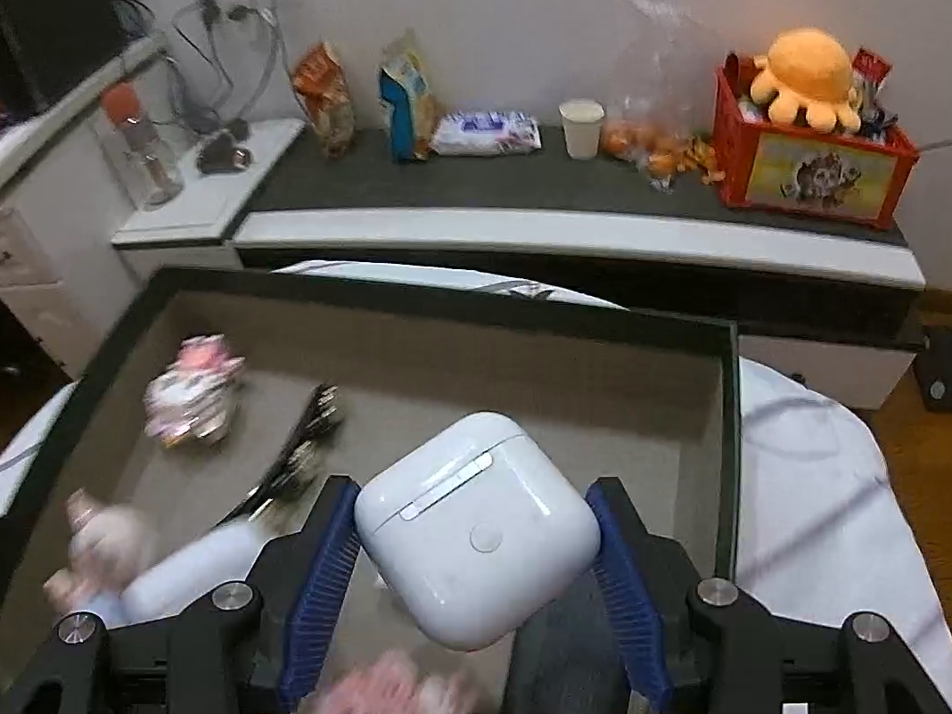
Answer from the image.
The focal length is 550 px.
- gripper opening for the white earbud case at (472,524): 4 centimeters
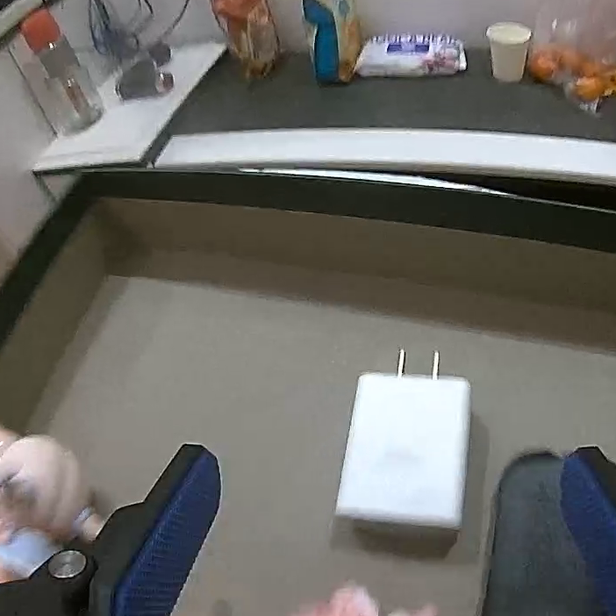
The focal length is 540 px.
- gripper opening for the white charger at (409,427): 4 centimeters
